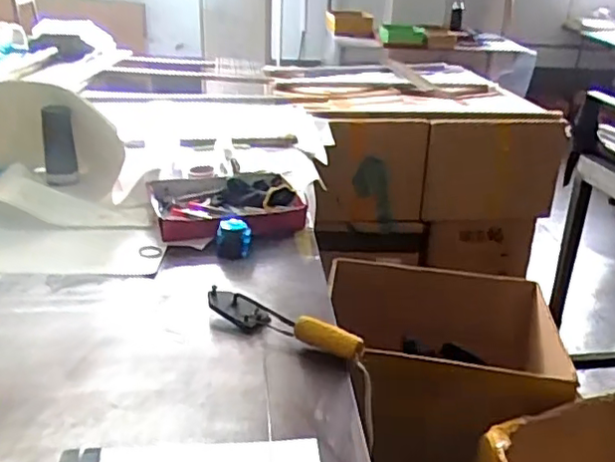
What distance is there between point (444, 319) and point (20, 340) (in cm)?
119.7

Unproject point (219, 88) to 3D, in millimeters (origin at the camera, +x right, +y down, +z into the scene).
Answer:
(-387, -628, 2772)

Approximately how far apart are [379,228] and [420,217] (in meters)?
0.187

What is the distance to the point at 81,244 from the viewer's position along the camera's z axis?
1.208 meters

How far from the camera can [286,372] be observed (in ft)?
2.917

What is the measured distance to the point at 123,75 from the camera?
2.691 metres

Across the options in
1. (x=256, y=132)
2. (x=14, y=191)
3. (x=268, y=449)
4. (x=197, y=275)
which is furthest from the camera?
(x=256, y=132)

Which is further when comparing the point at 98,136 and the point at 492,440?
the point at 98,136

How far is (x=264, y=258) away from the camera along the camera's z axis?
1.200 metres

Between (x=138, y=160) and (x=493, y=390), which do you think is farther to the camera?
(x=138, y=160)

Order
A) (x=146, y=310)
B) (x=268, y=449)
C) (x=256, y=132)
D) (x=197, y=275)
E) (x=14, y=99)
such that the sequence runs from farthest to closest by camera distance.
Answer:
(x=256, y=132) → (x=14, y=99) → (x=197, y=275) → (x=146, y=310) → (x=268, y=449)

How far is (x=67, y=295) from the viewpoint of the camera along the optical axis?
1.026m

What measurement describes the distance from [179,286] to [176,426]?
37.5cm

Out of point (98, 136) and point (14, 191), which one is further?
point (98, 136)

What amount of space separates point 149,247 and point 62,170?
0.488 m

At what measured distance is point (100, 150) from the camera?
4.983 feet

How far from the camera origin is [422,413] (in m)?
1.209

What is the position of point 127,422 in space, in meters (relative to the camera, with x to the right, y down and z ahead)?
(-0.219, 0.234, 0.769)

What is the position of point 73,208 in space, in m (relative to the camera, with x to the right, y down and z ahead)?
(-0.497, -0.048, 1.338)

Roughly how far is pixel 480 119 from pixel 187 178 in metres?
1.230

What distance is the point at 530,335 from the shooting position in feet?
5.862

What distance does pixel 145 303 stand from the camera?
1.040m

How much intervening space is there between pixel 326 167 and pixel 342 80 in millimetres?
877
